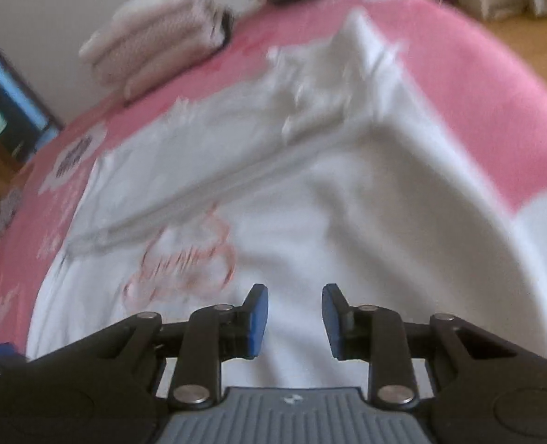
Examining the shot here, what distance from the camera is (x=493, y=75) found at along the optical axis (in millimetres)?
252

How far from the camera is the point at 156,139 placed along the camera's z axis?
49.4 cm

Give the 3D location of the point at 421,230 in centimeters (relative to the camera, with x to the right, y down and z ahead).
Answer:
(9.4, 0.6, 20.7)

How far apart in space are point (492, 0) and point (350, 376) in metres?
1.629

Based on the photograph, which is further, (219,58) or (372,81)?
(219,58)

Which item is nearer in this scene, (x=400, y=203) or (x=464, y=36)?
(x=400, y=203)

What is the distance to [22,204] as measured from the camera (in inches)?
29.99

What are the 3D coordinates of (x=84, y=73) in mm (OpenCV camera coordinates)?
(-1067, -820, 1606)

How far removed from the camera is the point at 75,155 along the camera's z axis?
0.718 meters

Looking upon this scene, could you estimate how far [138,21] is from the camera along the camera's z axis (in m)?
0.572

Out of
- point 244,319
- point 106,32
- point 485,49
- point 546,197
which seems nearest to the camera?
point 244,319

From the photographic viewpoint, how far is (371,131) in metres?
0.269

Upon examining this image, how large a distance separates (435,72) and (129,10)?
593mm

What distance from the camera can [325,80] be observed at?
0.347 meters

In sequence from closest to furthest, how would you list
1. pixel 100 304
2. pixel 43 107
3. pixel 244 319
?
pixel 244 319 < pixel 100 304 < pixel 43 107

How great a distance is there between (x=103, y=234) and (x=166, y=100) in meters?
0.310

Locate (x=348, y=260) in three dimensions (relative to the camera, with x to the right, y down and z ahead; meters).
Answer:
(0.050, 0.026, 0.226)

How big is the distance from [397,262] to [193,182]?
245mm

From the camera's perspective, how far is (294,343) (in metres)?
0.211

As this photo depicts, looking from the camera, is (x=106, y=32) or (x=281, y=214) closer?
(x=281, y=214)

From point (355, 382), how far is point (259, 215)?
0.162 m

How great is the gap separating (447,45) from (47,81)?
213.1 cm

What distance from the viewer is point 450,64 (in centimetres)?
28.6
